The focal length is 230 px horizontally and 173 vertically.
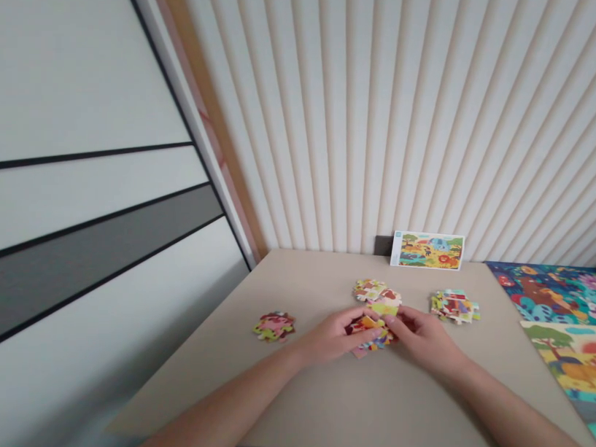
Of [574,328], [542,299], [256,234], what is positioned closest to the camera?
[574,328]

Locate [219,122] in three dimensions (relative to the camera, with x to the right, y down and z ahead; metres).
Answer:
(-0.134, -0.250, 0.503)

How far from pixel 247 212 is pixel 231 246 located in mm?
131

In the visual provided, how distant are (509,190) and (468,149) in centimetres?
15.2

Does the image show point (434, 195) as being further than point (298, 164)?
No

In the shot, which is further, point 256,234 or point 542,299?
point 256,234

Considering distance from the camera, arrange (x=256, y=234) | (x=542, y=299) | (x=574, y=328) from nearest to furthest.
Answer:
(x=574, y=328) < (x=542, y=299) < (x=256, y=234)

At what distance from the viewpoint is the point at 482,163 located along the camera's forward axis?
0.36 m

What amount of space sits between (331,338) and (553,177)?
0.56 metres

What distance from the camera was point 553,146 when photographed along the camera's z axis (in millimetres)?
296

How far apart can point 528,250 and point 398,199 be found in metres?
0.39

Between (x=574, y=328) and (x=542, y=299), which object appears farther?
(x=542, y=299)

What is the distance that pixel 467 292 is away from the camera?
0.40m

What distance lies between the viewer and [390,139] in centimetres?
40.6

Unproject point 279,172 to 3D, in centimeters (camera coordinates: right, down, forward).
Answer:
(-3.3, -14.5, 53.1)

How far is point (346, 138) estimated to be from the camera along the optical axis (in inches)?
17.05

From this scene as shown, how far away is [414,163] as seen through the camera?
0.41 metres

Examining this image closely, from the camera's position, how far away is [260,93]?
1.453 ft

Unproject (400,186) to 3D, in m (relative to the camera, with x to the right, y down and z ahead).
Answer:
(0.215, -0.107, 0.451)

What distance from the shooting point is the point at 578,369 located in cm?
22.0

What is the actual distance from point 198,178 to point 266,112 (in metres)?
0.21

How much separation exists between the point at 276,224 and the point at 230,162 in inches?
8.07

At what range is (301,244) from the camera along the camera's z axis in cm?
64.7
